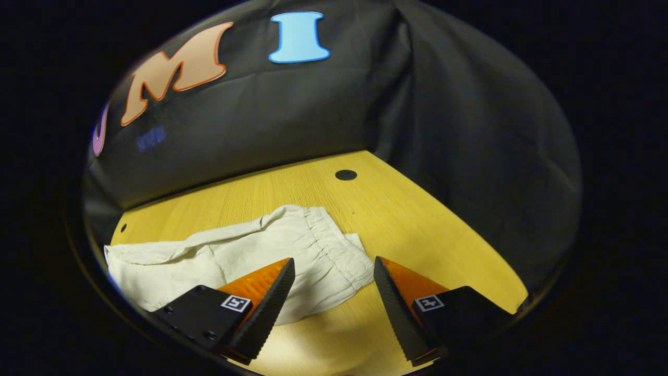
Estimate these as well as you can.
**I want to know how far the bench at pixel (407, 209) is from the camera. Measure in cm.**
Approx. 31.3cm.

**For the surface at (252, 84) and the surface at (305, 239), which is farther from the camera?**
The surface at (252, 84).

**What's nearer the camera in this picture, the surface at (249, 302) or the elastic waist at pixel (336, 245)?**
The surface at (249, 302).

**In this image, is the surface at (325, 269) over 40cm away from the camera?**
No.

